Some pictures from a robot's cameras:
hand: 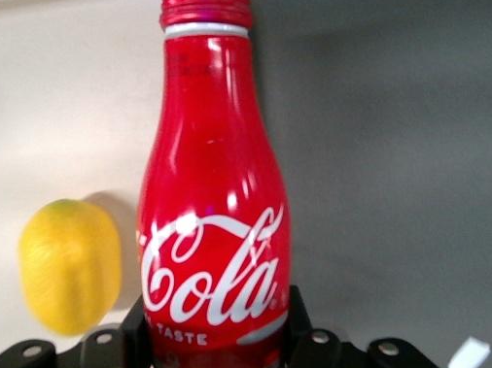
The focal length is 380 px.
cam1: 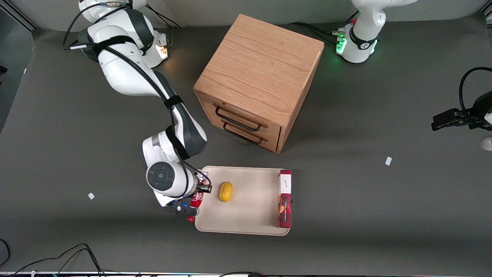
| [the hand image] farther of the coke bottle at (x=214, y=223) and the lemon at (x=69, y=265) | lemon |
